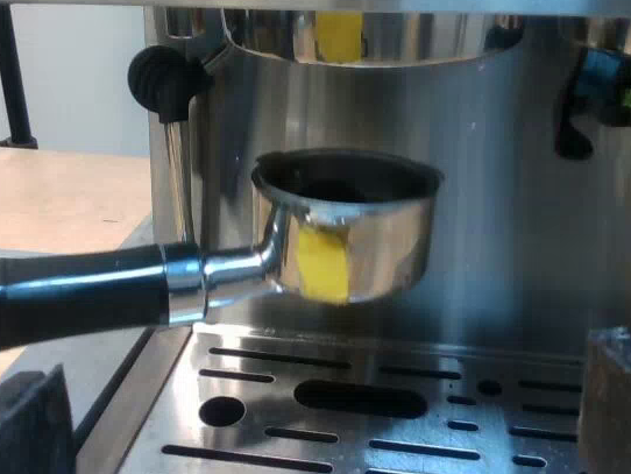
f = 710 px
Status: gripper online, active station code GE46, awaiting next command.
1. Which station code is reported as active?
GE46
2. Is the machine at <486, 246> out past 13 cm from the camera?
yes
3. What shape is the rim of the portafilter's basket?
The rim of the basket is round.
4. Quick one: depth of pixel <602, 295>?
approximately 31.6 cm
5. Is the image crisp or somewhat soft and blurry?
Somewhat soft and blurry
6. Between the drip tray at <392, 468> and pixel <346, 355>, which is at greater depth?
pixel <346, 355>
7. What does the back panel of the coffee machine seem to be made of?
It seems to be made of brushed stainless steel.
